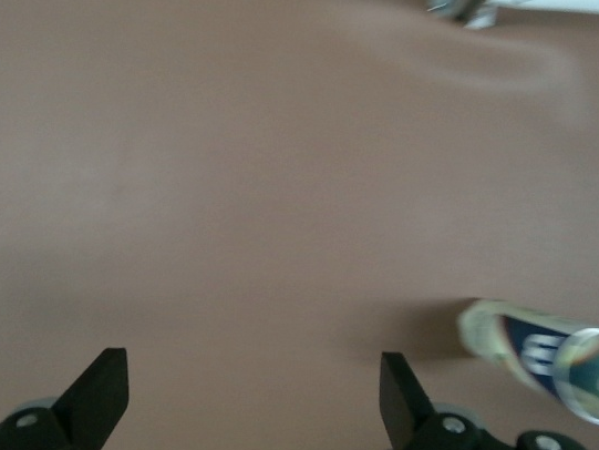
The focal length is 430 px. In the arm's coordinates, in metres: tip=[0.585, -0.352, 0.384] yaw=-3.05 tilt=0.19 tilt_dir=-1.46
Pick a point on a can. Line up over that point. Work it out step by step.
Can: pixel (559, 368)
Going straight down, the gripper lands at: (276, 293)
Offset right in the picture ~ 0.232 m
Offset up in the picture ~ -0.049 m
Picture right, in the arm's axes = (cos(yaw), sin(yaw)) = (cos(-3.05), sin(-3.05)) = (-0.996, -0.091)
Picture up, in the arm's axes = (-sin(yaw), cos(yaw)) = (0.091, -0.996)
Move = offset right * picture right + offset up * picture up = 0.232 * (-0.996, -0.091) + (-0.049) * (0.091, -0.996) = (-0.236, 0.028) m
New position = tip + move = (0.585, -0.352) + (-0.236, 0.028) = (0.349, -0.324) m
Distance to move = sqrt((-0.236)**2 + 0.028**2) = 0.238 m
Lined up already (within 0.02 m)? 0.238 >= 0.02, so no
